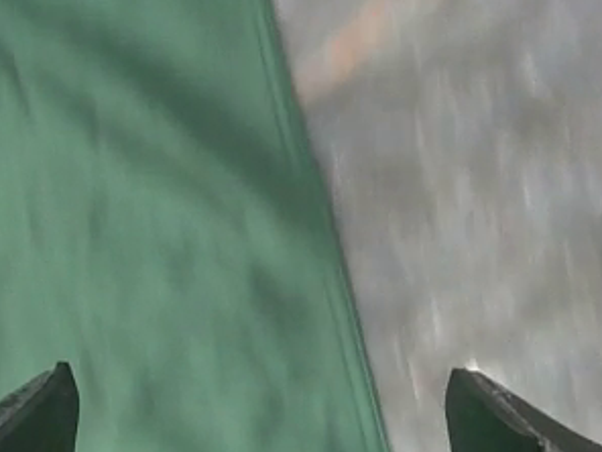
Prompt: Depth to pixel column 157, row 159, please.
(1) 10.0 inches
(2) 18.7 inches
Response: 1

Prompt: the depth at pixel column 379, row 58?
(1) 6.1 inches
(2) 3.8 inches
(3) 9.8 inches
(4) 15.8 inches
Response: 3

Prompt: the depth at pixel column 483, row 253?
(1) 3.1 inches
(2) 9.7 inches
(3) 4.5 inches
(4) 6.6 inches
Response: 2

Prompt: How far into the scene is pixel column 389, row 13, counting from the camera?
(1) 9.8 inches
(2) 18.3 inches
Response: 1

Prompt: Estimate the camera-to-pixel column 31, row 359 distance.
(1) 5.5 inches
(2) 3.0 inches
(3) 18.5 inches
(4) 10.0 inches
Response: 4

